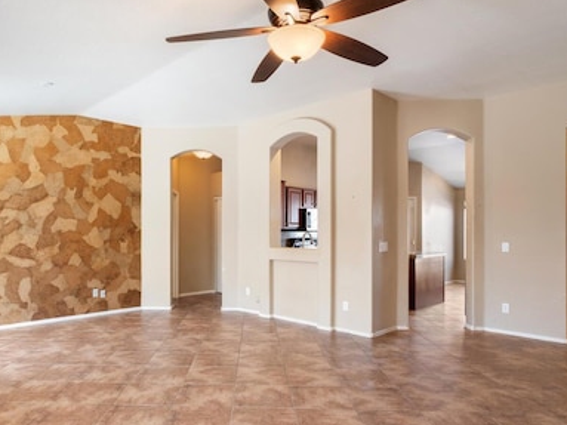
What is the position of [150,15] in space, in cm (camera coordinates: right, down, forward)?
(-102, -148, 304)

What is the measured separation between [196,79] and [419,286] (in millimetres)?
5021

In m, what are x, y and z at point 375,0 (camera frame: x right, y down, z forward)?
(0.47, -1.13, 2.31)

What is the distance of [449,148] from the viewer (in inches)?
351

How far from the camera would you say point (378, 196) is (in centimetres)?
529

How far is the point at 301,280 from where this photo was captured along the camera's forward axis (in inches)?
232

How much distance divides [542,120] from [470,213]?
135cm

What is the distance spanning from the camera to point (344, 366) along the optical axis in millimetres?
4019

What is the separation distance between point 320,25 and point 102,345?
4028mm

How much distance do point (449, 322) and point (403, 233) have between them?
1.62 meters

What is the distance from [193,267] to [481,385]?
5.83 m

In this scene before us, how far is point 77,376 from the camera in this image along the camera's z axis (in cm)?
350

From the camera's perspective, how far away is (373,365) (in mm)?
4102

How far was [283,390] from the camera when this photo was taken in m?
3.37

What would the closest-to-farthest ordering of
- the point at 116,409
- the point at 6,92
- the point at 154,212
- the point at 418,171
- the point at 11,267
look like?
the point at 116,409 < the point at 6,92 < the point at 11,267 < the point at 154,212 < the point at 418,171

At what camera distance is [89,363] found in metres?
3.86

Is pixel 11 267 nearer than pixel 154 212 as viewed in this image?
Yes

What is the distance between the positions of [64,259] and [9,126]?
2.02 metres

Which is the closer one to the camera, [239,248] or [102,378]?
[102,378]

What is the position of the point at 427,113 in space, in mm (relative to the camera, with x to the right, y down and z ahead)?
(1855, -1299, 5747)

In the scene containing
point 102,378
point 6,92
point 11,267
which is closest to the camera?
point 102,378

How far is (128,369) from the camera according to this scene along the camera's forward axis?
3723mm

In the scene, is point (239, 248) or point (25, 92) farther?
point (239, 248)
